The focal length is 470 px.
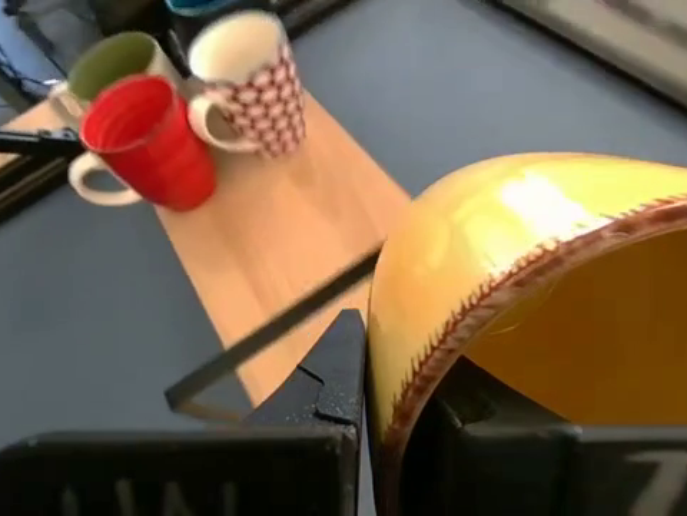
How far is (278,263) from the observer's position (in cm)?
42.8

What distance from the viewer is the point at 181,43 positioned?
20.14 inches

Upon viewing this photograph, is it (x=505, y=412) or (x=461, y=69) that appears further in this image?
(x=461, y=69)

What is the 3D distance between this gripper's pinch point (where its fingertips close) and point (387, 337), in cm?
2.6

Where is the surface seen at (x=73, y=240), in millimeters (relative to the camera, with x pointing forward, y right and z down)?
(576, -336, -22)

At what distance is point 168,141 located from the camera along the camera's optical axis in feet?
1.39

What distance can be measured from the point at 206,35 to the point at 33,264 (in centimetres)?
35.8

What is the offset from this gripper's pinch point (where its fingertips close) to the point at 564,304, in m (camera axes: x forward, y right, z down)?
(0.022, 0.053, -0.005)

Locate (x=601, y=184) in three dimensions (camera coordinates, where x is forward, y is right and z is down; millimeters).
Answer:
(74, 41, -12)

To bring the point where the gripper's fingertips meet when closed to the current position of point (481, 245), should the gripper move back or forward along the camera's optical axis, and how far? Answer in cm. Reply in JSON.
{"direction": "back", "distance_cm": 3.4}

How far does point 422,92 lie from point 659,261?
0.48m

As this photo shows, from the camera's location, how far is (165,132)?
0.42 m

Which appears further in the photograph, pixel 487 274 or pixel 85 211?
pixel 85 211

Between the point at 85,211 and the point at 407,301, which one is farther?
the point at 85,211

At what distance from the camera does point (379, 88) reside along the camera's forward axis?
572 mm

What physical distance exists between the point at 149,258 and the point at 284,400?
50.9 cm

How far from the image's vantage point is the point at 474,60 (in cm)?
55.4

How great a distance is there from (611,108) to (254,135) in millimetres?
365

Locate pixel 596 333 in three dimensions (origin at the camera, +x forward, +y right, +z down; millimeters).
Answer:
(129, 70, 21)

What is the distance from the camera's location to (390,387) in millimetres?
73

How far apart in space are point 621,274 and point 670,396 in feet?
0.11

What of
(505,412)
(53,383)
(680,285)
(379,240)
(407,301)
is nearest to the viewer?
(505,412)

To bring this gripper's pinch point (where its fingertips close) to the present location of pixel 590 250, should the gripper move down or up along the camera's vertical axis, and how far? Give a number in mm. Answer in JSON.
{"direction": "up", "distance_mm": 19}

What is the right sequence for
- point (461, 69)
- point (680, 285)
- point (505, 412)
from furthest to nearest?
point (461, 69)
point (680, 285)
point (505, 412)

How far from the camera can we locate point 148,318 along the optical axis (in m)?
0.49

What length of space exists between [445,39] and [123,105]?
1.282 ft

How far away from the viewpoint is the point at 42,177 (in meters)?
0.64
